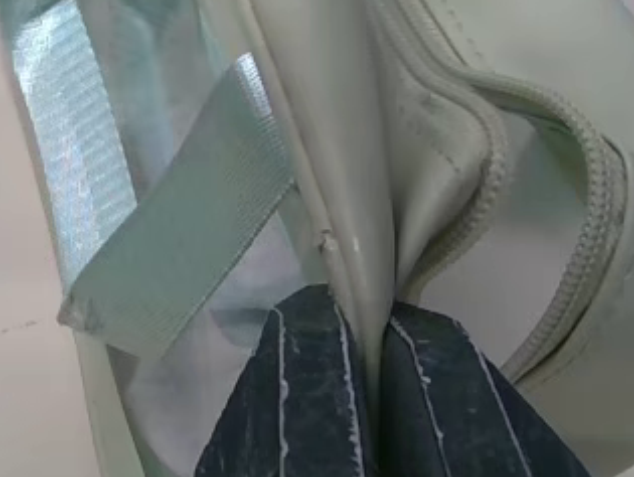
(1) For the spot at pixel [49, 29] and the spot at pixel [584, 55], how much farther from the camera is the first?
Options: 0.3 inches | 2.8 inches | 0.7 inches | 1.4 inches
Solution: 2.8 inches
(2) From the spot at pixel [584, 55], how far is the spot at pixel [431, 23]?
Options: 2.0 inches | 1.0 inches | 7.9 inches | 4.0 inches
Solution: 1.0 inches
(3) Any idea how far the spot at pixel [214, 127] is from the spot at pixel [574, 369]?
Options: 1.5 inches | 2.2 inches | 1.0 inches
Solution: 2.2 inches
